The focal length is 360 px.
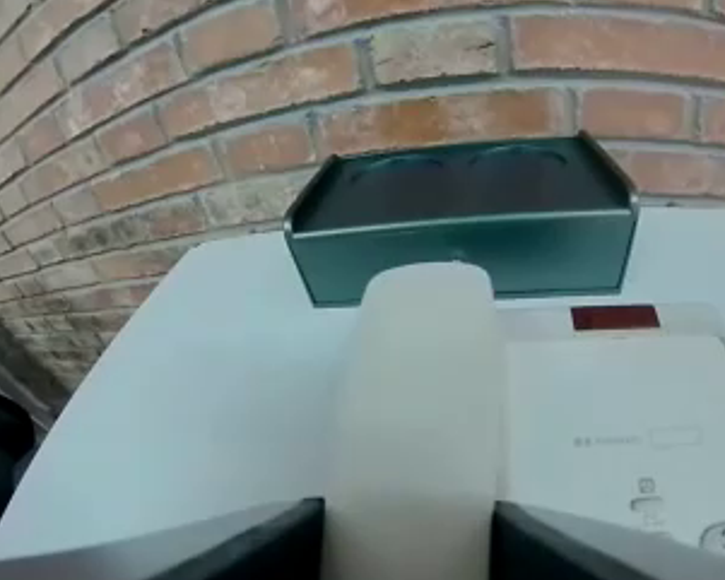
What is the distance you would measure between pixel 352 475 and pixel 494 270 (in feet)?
0.639

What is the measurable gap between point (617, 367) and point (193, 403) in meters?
0.274

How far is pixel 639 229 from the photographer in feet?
0.945

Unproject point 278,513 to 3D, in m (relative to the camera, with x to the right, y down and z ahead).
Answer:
(-0.024, 0.061, 0.089)

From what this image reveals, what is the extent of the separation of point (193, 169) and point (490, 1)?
35.8 centimetres

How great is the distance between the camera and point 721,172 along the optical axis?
26.3cm

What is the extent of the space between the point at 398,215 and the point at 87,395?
1.069ft

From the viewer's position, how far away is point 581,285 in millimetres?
238

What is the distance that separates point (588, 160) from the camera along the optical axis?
0.262m

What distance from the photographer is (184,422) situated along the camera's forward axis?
9.71 inches

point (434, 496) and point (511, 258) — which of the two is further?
point (511, 258)

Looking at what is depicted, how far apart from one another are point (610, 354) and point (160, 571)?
15.8 cm

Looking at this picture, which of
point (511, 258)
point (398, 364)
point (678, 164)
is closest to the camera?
point (398, 364)

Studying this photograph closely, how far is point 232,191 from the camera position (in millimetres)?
429

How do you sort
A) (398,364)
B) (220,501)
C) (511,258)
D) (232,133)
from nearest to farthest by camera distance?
(398,364) → (220,501) → (511,258) → (232,133)

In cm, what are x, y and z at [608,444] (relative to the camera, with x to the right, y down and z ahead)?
(8.6, 5.4, 10.4)

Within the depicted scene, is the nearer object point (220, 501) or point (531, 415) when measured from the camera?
point (531, 415)

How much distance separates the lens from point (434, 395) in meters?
0.101

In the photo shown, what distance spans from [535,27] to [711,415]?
30.9 cm

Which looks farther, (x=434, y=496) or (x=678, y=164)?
(x=678, y=164)

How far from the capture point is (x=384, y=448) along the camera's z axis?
9.7 cm

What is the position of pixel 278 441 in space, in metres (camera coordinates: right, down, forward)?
(-0.055, 0.095, 0.217)

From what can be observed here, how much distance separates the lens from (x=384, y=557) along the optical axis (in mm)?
84
